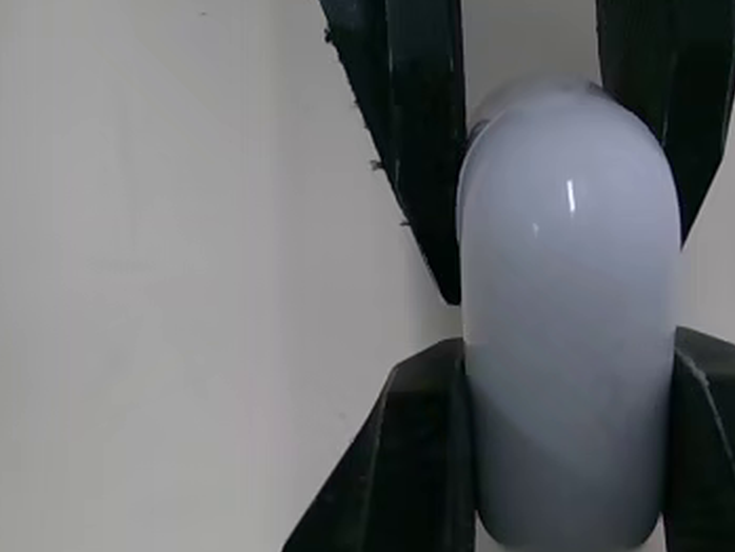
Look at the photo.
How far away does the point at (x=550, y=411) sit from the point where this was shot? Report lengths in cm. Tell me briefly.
Close to 7.4 cm.
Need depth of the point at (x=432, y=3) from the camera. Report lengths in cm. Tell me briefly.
Roughly 8.4 cm.
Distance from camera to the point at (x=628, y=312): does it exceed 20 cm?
No
